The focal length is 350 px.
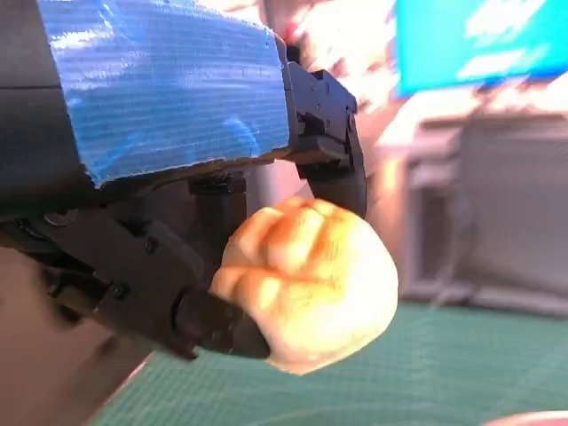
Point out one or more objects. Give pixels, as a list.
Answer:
- roll (307, 284)

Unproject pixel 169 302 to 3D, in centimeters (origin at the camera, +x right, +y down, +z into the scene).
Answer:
(-3.1, 2.4, 9.5)

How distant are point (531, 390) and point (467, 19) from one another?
100.6 centimetres

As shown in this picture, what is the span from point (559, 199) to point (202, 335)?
91.1 cm

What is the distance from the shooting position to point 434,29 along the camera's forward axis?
97.9 centimetres

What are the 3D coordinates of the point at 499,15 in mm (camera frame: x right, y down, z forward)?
(584, -540, 931)

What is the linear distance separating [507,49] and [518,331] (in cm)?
92.4

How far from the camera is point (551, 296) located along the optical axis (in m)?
0.87

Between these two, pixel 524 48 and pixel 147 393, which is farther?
pixel 524 48

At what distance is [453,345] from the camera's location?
0.33m

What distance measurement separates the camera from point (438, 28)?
975 mm

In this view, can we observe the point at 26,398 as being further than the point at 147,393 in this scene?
Yes

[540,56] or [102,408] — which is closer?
[102,408]

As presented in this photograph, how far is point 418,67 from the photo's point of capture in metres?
1.03

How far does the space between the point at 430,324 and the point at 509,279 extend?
71.0 cm

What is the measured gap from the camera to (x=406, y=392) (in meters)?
0.29

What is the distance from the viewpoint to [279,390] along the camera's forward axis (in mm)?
306

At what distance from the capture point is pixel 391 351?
1.101 feet
